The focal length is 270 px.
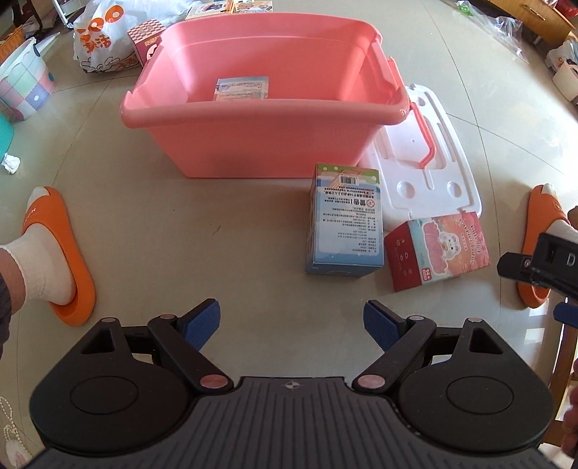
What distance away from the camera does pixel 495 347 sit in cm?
6.7

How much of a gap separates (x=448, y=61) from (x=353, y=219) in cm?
58.1

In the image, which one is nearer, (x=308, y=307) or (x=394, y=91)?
(x=394, y=91)

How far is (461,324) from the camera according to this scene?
0.30 meters

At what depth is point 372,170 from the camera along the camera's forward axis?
0.28 meters

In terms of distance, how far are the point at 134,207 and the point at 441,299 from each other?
44.3 cm

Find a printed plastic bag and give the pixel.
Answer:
(101,36)

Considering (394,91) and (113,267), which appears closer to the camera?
(394,91)

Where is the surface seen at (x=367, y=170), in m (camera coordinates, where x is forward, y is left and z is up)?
(0.281, -0.084, 0.075)

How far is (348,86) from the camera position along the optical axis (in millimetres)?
342

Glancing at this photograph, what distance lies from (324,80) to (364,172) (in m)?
0.17

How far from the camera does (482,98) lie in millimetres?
445

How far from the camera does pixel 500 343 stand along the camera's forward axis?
0.07 meters

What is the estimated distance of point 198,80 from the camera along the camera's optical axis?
329mm

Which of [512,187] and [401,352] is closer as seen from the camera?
[401,352]

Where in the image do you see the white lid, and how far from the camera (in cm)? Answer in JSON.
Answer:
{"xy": [429, 168], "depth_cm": 35.3}

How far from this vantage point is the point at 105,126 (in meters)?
0.38

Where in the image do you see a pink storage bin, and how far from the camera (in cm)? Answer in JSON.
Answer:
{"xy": [252, 144], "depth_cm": 26.4}

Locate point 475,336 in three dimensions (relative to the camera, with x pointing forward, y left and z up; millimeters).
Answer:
(78, -69, -36)

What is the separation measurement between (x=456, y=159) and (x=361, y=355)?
0.33m
